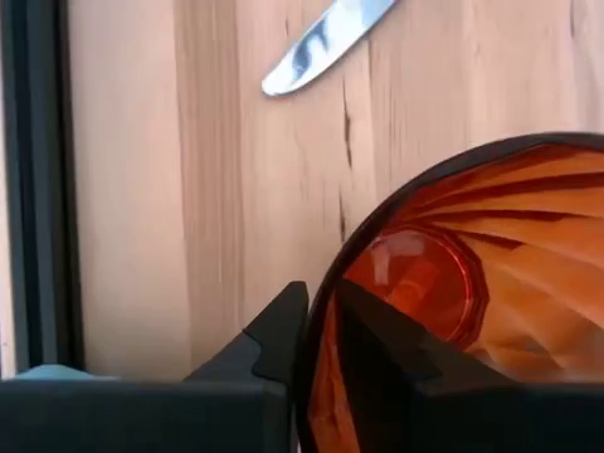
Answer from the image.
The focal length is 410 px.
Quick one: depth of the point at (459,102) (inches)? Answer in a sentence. From the viewpoint of this photo, the point at (459,102) is 7 in away.
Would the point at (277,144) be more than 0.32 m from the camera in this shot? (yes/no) no
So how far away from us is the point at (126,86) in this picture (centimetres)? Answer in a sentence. In this image, the depth of the point at (126,86) is roughly 18 cm.
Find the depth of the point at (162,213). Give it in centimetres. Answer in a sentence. The estimated depth of the point at (162,213) from the camera is 18 cm.
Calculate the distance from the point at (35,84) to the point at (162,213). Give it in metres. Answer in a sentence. The actual distance between the point at (35,84) and the point at (162,213) is close to 0.08 m.
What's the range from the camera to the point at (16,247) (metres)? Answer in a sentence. The estimated depth of the point at (16,247) from the camera is 0.17 m.
